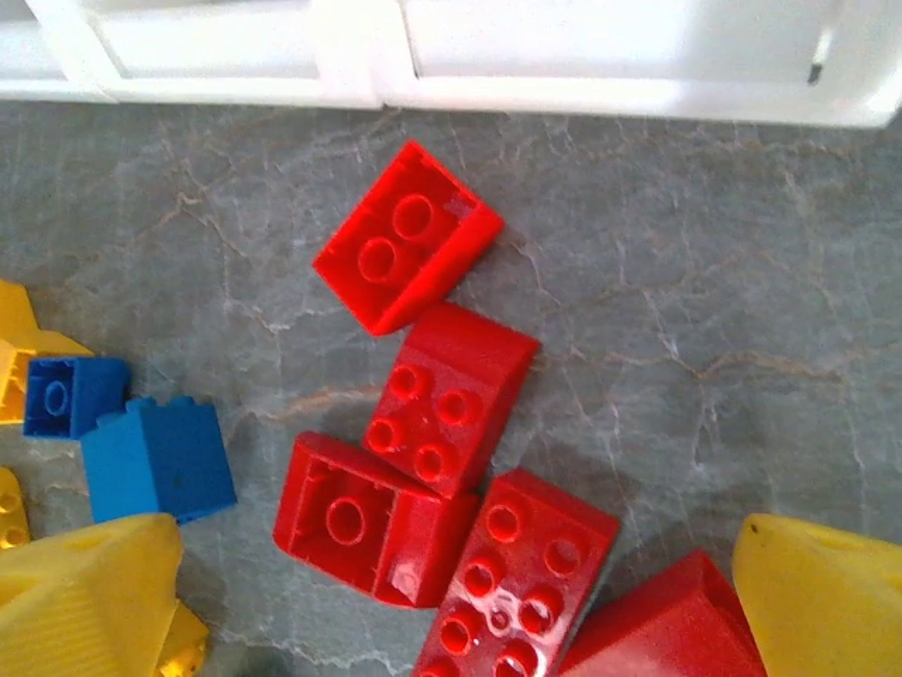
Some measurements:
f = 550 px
Input: If the gripper must move toward the blue lego at pixel (155, 459), should it shift left or right in this view?
Output: left
Input: From the camera's view, which side of the blue lego at pixel (155, 459) should you push, left or right, to slide it away from the red lego at pixel (417, 232)?
Output: right
